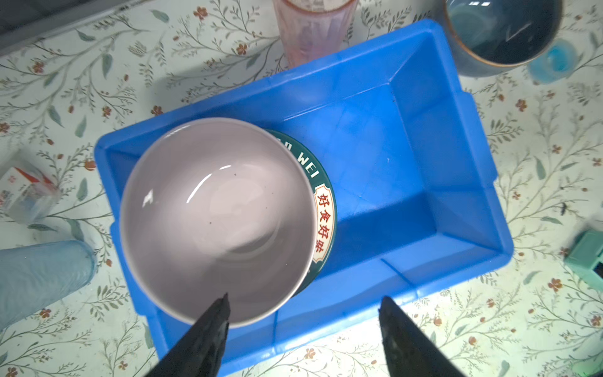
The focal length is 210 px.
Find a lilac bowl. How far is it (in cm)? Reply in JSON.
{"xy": [215, 221], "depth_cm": 22.3}
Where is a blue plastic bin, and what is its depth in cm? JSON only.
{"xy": [407, 195], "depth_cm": 30.0}
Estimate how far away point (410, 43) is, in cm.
22.0
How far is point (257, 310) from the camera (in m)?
0.170
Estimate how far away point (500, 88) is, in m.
0.311
